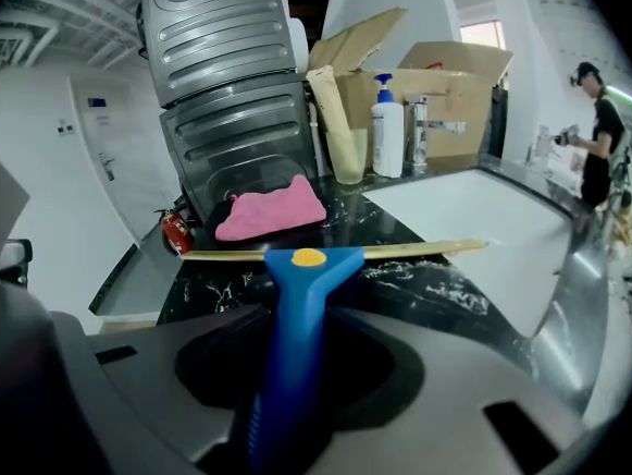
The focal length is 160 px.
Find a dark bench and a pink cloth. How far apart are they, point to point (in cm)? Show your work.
Dark bench: pixel (437, 284), depth ≈ 10.3 cm
Pink cloth: pixel (270, 212), depth ≈ 23.4 cm
Offset across the image ≈ 16.5 cm
Depth offset = 23.4 - 10.3 = 13.1 cm
Straight-line distance = sqrt(offset across the image^2 + depth offset^2) = sqrt(16.5^2 + 13.1^2) = 21.1 cm
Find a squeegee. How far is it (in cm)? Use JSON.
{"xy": [305, 271], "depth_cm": 11.4}
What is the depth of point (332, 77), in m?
0.188
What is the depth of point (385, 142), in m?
0.263
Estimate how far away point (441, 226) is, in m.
0.163
